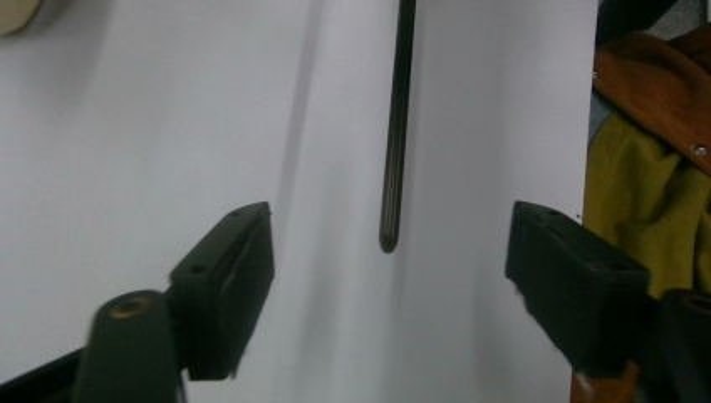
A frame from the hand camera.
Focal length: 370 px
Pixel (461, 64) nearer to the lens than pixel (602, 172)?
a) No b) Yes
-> b
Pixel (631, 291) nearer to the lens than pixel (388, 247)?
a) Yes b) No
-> a
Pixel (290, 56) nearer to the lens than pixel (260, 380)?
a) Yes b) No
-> b
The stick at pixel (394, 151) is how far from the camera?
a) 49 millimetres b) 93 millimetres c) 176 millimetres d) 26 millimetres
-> c
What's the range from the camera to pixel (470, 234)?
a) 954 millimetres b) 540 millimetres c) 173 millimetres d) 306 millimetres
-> c
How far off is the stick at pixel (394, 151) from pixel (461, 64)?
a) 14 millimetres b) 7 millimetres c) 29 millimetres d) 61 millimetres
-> d
